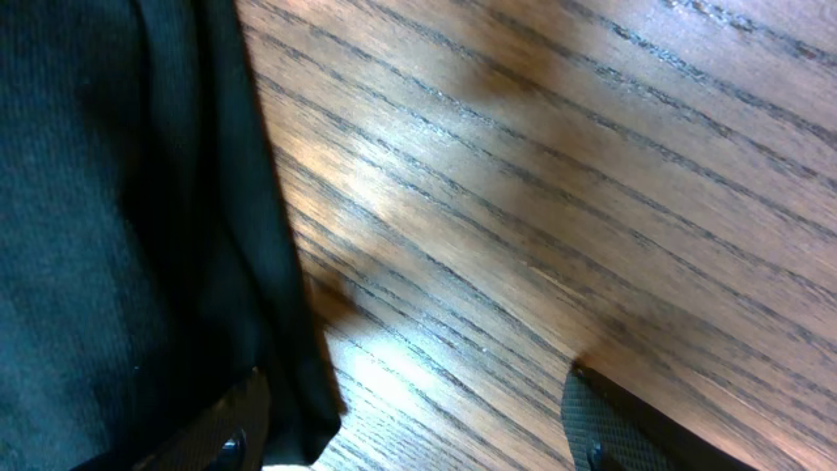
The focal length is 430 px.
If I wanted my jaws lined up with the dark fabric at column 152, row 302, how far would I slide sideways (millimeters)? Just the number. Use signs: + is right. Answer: -55
